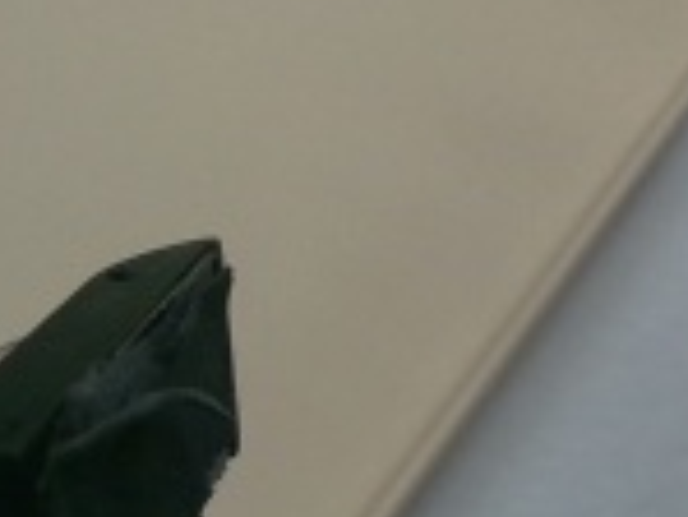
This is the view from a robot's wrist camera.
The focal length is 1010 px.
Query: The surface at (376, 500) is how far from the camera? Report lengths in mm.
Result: 174 millimetres
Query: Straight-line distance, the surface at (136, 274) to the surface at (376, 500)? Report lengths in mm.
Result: 93 millimetres
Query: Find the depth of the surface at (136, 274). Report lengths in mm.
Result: 94 millimetres
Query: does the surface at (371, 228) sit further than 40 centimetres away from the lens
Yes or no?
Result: no
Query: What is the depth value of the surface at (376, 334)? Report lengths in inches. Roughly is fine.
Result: 8 inches
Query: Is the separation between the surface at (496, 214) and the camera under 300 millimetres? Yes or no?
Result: yes
